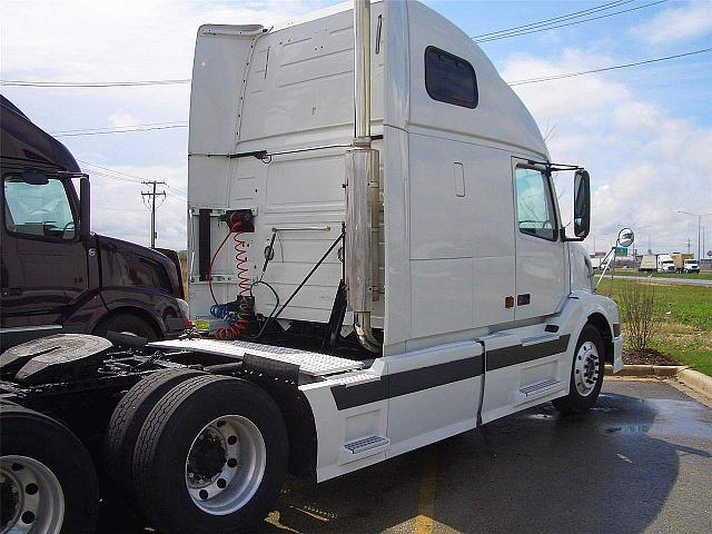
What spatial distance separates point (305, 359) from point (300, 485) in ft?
3.99

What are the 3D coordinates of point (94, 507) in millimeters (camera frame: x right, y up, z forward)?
(-1349, -1240, 3516)

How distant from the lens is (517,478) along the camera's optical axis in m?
5.63

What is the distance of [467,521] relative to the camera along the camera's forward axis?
4738 mm

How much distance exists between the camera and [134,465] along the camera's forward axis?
374 centimetres

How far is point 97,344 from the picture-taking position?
4418mm

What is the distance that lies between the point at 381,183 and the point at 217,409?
7.16 ft

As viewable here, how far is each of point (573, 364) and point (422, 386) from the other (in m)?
2.89

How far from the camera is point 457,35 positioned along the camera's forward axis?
19.0 ft

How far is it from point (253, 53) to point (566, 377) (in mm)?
4540

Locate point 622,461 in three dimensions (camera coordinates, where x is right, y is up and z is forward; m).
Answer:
(2.39, -1.74, 6.11)

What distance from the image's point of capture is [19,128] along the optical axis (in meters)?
7.39

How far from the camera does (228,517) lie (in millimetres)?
4023

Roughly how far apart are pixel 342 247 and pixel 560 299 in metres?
2.82

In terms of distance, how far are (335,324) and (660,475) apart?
3.02 metres

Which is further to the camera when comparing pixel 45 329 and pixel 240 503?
pixel 45 329

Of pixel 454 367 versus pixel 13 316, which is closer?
pixel 454 367

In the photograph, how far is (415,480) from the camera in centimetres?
557

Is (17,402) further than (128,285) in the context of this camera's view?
No

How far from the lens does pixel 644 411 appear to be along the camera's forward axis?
8.07m

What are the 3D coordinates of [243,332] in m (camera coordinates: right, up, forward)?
(-1.05, -0.60, 6.34)

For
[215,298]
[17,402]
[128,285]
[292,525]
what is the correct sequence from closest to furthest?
[17,402], [292,525], [215,298], [128,285]

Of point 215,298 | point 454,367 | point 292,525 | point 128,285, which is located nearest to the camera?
point 292,525
